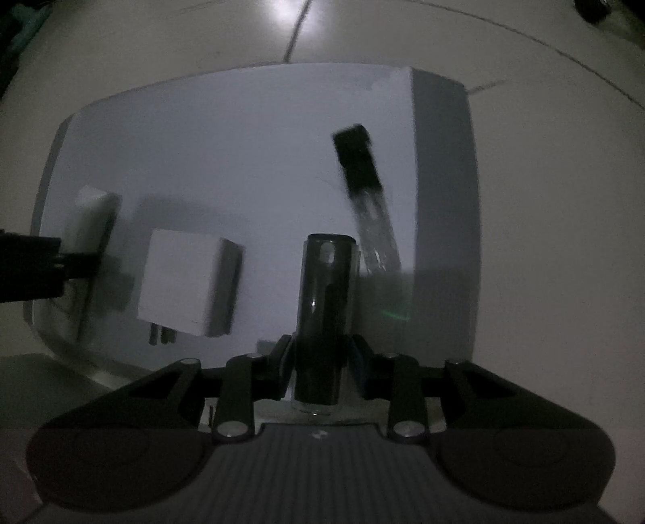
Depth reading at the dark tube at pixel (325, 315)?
0.133 metres
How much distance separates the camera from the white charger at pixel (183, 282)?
0.172 metres
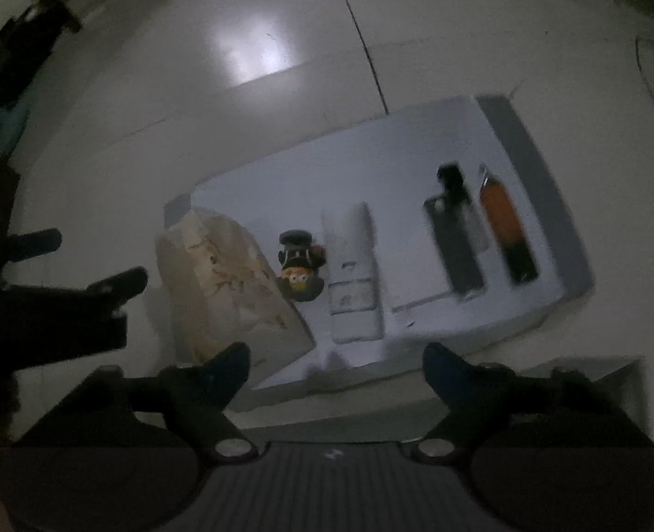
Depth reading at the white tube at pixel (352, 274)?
0.327 metres
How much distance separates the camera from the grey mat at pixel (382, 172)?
0.351 metres
